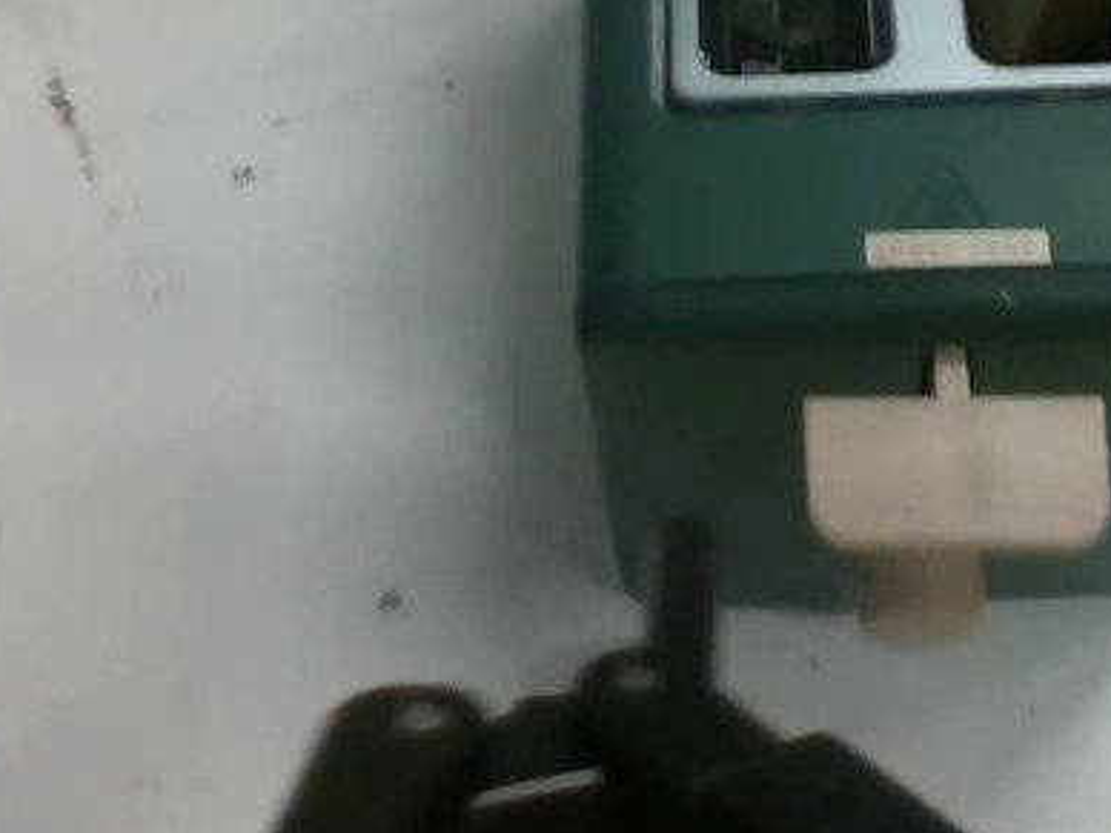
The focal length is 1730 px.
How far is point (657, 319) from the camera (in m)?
0.288
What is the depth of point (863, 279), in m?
0.288
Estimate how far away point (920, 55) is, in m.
0.307
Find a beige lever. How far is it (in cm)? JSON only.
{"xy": [960, 473], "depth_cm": 29.6}
